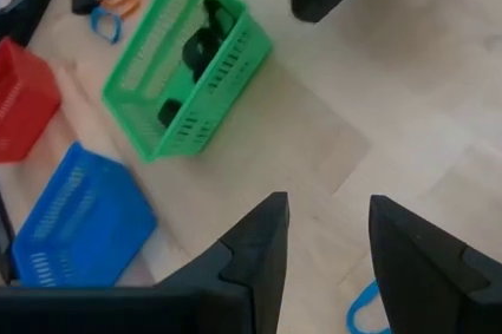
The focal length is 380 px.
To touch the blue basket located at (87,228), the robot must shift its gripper 0.247 m to the left, 0.187 m down and 0.273 m forward.
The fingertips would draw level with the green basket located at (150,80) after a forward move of 0.284 m.
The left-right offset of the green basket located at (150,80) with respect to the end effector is 0.156 m to the left.
